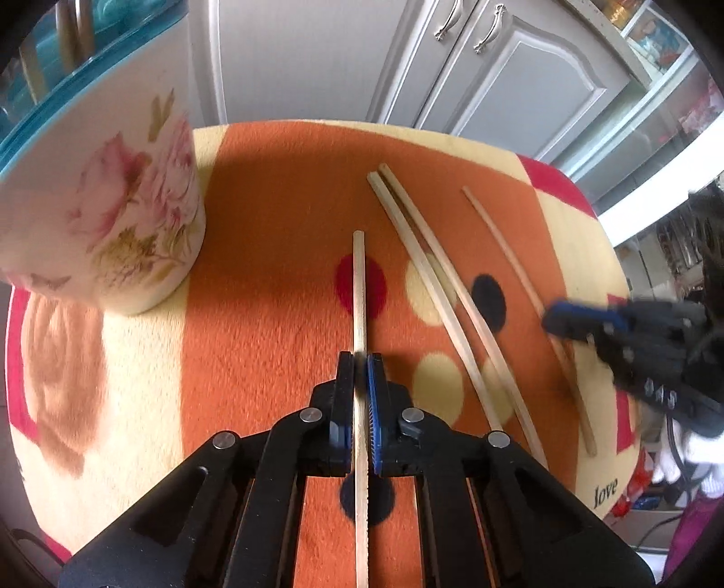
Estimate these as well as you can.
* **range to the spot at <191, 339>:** 11 centimetres.
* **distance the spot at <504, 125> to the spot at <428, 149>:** 44 centimetres.
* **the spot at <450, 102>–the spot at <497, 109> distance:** 11 centimetres.
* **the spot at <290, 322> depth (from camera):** 13 centimetres.
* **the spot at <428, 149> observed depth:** 19 centimetres.
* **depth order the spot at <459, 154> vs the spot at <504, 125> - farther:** The spot at <504, 125>.
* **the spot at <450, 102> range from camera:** 40 centimetres.
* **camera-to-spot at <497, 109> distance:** 41 centimetres.
